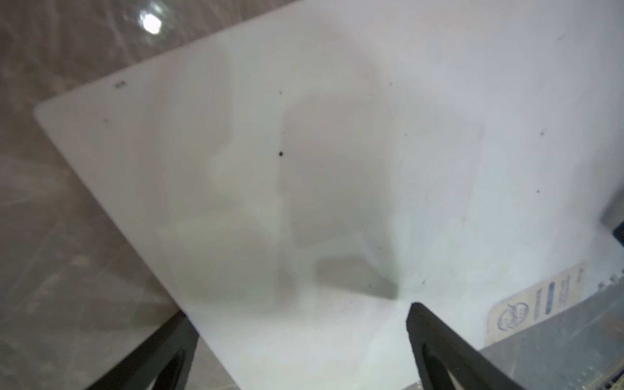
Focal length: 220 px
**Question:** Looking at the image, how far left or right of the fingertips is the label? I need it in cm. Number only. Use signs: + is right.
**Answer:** 16.1

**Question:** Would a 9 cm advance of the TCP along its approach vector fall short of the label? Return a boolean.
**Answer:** false

